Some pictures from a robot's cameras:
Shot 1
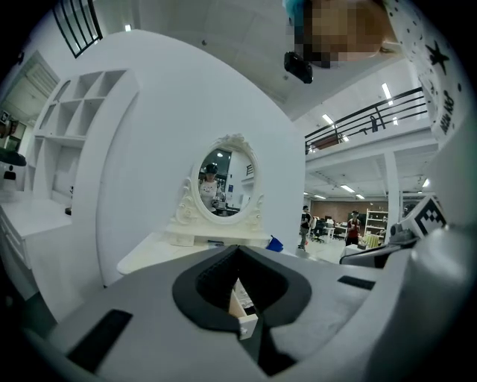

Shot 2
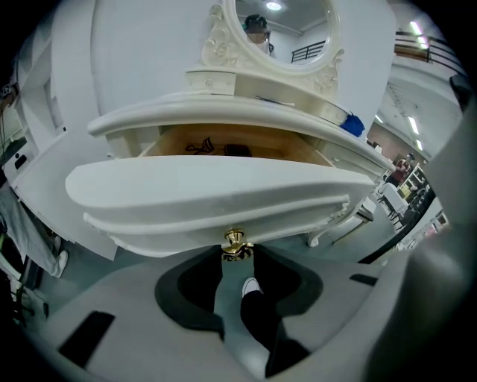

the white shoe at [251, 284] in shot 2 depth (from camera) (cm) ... 51.6
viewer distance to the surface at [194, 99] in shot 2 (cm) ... 11.8
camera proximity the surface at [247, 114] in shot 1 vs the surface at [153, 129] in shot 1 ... surface at [153, 129] in shot 1
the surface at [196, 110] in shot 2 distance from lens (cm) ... 11.9
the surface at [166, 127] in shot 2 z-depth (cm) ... 18.1
